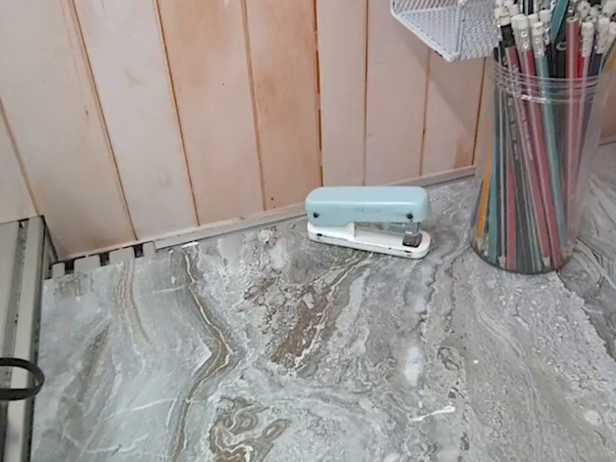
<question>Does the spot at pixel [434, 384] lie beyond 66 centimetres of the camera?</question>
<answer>no</answer>
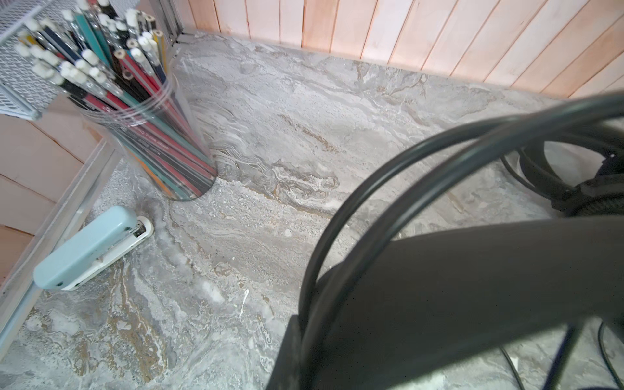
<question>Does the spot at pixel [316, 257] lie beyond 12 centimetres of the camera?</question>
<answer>no</answer>
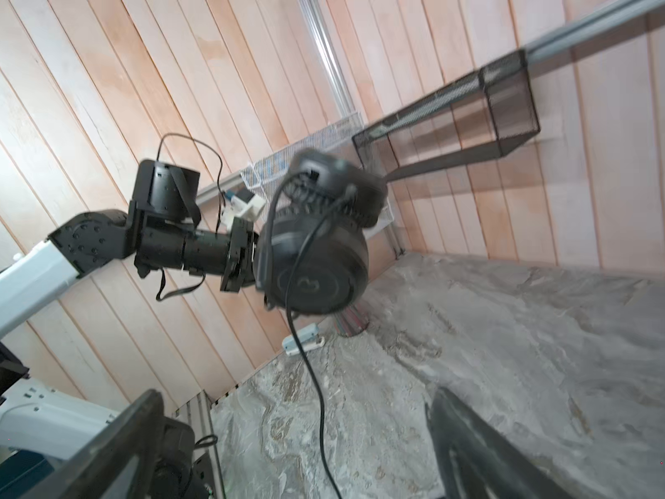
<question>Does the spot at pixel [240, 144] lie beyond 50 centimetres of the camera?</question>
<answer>yes</answer>
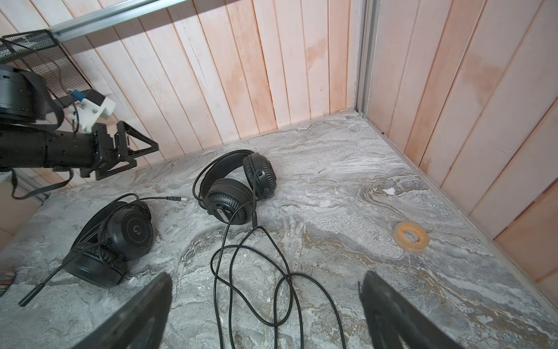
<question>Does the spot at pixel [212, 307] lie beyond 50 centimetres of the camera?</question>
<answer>no</answer>
